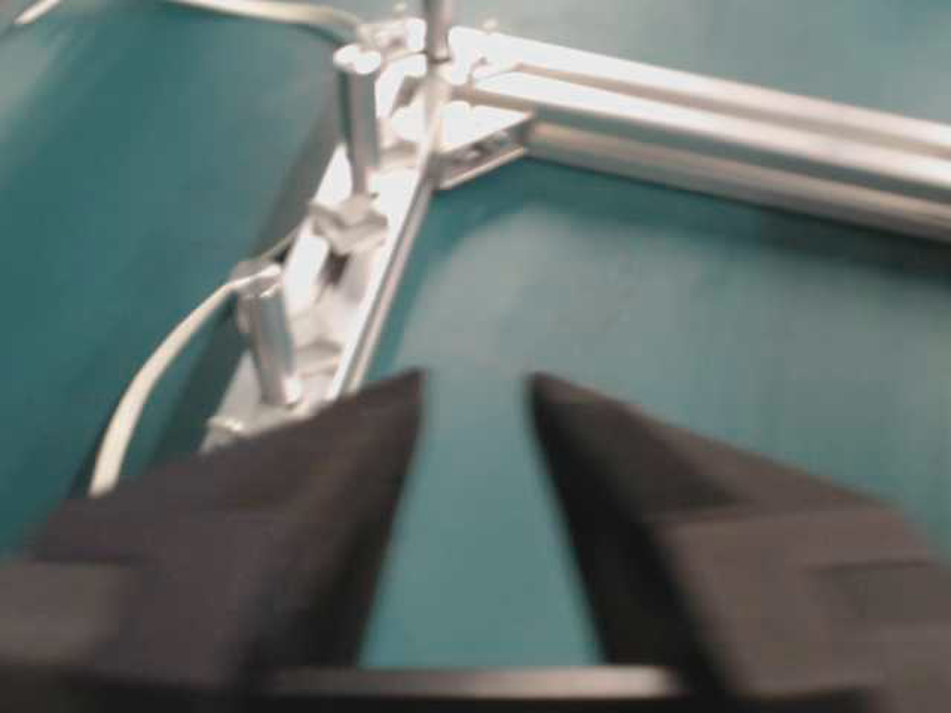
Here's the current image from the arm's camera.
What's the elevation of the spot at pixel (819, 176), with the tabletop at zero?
~1.8 cm.
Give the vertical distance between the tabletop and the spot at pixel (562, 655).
~0.0 cm.
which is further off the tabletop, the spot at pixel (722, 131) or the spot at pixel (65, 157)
The spot at pixel (722, 131).
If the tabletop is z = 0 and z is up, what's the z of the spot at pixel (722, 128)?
~3.0 cm.
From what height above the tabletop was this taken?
~26.0 cm.
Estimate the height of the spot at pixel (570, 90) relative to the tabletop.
~3.0 cm.
